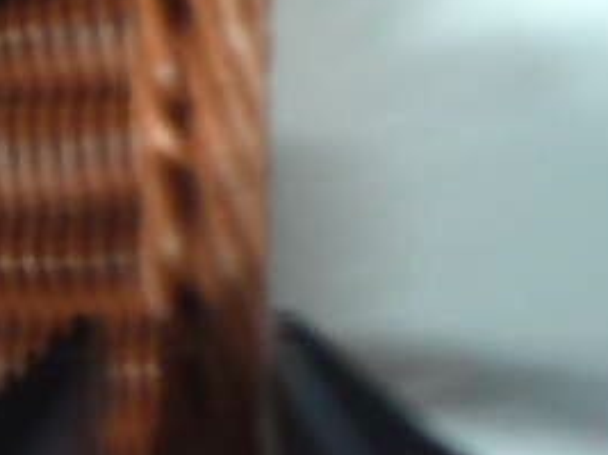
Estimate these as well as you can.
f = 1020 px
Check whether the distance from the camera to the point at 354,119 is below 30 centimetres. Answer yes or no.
yes

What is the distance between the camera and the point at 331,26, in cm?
18.8

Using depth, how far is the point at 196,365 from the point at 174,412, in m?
0.006

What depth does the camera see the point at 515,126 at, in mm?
175

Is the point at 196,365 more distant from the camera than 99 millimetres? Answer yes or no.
yes

